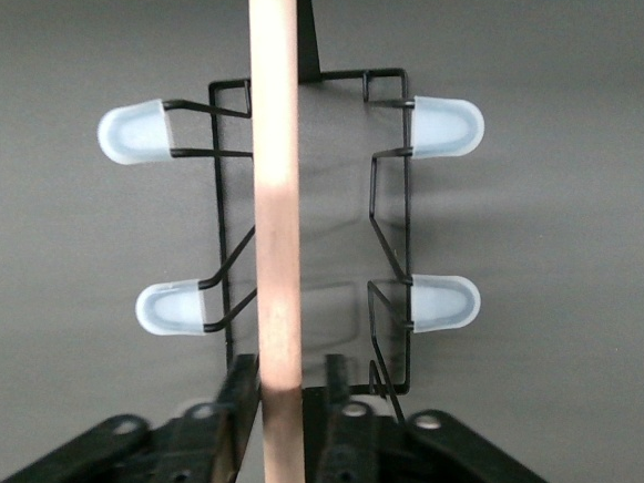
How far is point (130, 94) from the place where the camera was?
0.294 metres

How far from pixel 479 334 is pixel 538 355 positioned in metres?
0.046

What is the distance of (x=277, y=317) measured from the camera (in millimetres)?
128

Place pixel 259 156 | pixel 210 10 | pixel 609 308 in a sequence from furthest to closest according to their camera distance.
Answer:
pixel 609 308, pixel 210 10, pixel 259 156

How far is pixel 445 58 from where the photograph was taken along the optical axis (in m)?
0.286

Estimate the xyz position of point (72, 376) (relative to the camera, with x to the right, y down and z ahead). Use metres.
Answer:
(-0.191, 0.103, 0.326)

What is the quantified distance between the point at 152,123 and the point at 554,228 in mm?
274

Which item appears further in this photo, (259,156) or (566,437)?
(566,437)

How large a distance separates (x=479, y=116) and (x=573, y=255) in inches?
8.16

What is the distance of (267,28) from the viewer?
0.380ft

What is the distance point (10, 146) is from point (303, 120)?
21.0 centimetres

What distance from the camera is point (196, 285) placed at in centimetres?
15.2

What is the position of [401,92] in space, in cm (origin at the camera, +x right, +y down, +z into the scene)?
(5.4, -10.1, 29.0)

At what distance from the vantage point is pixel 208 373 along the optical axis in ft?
1.058

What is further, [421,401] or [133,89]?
[421,401]

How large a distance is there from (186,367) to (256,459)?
90 millimetres

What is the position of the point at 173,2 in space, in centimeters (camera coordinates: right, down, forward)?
(-10.0, -16.1, 28.5)

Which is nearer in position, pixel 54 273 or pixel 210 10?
pixel 210 10

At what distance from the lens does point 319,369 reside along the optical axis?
12.58 inches

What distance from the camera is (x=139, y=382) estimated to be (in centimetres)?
32.5

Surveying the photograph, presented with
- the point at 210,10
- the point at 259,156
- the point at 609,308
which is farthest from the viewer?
the point at 609,308

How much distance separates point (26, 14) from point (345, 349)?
12.71 inches

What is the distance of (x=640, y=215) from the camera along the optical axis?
0.298 m
